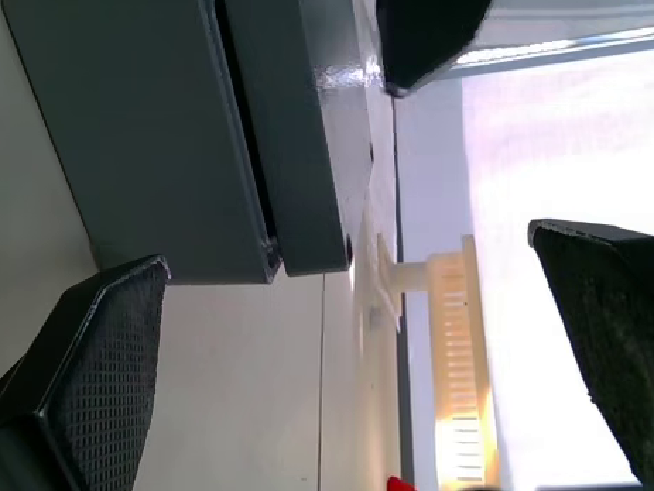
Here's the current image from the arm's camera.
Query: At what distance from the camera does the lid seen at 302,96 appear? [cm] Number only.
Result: 10.5
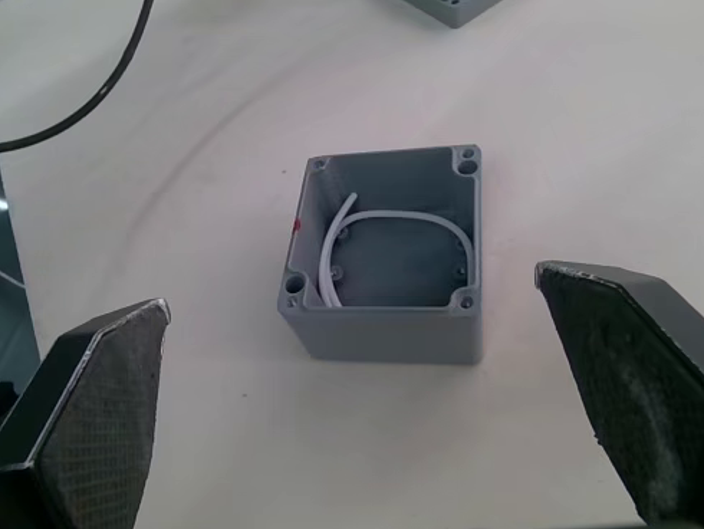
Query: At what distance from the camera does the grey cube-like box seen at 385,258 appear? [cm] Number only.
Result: 24.0
